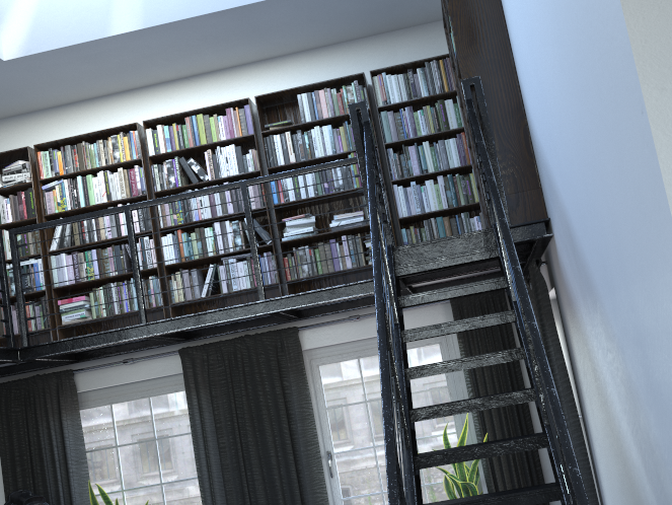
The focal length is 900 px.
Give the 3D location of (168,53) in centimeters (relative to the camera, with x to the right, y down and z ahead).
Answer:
(-125, -149, 673)

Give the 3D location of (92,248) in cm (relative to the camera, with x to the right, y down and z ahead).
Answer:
(-191, -3, 711)

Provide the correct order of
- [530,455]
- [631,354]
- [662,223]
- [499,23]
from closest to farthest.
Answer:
1. [662,223]
2. [631,354]
3. [499,23]
4. [530,455]

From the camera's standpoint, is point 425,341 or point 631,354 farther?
point 425,341

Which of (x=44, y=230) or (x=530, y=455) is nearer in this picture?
(x=530, y=455)

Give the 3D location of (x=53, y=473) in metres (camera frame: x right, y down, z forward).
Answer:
(-2.15, 1.68, 6.90)

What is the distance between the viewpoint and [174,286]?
6779 millimetres

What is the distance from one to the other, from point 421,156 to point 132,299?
242cm

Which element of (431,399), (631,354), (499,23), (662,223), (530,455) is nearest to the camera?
(662,223)

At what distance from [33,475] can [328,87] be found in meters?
3.74

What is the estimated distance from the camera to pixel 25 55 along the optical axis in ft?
20.9

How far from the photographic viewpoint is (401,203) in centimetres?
659

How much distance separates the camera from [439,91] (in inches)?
262

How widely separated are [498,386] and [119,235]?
3072mm

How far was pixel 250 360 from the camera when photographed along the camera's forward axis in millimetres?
6785

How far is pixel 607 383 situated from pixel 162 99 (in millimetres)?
4728

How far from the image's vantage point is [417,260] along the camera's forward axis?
4.66 meters

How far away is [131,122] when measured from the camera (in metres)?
7.30

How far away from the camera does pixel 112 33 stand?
6275 mm

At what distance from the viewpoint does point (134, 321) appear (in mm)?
7068

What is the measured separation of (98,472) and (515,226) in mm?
4180

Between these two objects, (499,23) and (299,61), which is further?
(299,61)

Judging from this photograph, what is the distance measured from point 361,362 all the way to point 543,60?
12.0 ft
